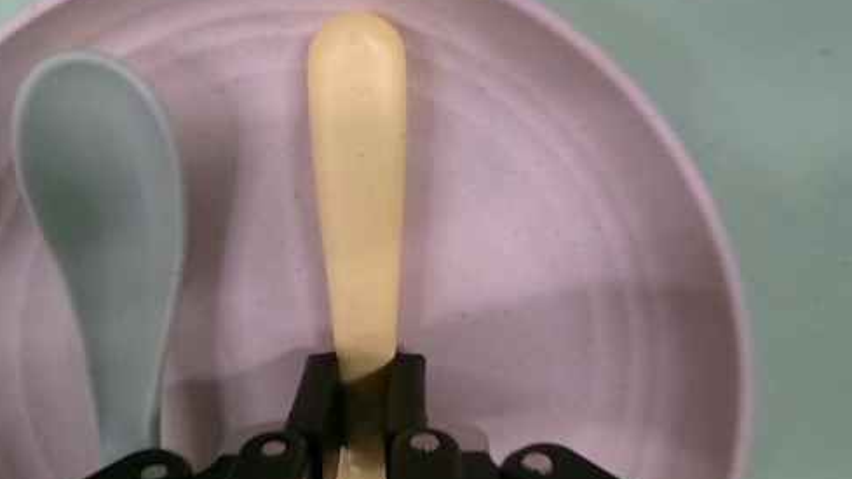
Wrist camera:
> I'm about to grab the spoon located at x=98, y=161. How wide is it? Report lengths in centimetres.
3.1
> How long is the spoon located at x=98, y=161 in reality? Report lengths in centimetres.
7.6
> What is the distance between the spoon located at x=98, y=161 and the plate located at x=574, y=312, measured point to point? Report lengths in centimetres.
11.8
